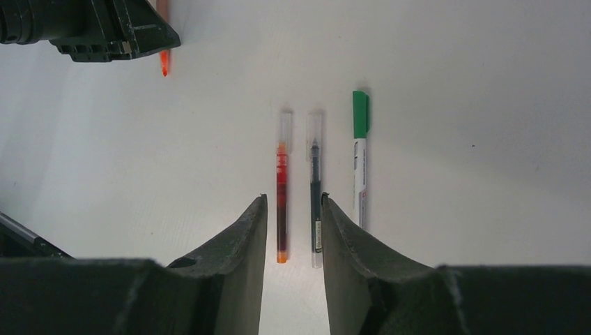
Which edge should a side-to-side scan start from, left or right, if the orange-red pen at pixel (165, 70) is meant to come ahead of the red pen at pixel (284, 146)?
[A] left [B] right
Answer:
A
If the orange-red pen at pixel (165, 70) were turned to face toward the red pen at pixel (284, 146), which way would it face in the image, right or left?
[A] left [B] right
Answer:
B
